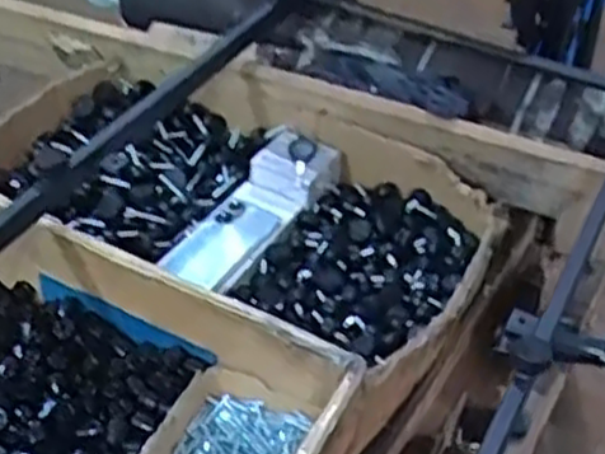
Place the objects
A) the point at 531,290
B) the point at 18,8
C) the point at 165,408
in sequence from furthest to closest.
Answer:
the point at 18,8, the point at 531,290, the point at 165,408

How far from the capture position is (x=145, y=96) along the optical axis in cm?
125.1

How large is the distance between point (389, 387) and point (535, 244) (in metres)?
0.483

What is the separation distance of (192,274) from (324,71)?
370mm

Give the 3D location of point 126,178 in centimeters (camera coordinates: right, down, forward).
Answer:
(-22.1, -6.1, 116.1)

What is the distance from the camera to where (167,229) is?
112.2 centimetres

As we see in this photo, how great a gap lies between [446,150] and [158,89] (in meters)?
0.397

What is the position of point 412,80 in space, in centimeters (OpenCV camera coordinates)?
(13.9, -18.5, 114.9)

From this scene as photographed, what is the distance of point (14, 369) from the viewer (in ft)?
3.072

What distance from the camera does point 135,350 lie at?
953 millimetres

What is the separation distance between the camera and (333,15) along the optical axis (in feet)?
4.112

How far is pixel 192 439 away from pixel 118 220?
0.320m

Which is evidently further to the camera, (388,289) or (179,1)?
(179,1)

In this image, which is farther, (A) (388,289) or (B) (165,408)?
(A) (388,289)

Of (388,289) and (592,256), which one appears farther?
(592,256)

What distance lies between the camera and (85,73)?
4.008 ft

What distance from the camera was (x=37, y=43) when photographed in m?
1.310

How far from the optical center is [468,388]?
40.92 inches

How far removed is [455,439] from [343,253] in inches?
9.79

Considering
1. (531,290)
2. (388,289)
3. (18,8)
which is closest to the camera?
(388,289)

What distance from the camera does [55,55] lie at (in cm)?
130.2

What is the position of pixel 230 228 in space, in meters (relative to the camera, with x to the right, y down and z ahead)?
(-0.084, 0.001, 1.084)

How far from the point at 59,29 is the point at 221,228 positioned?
0.419 metres
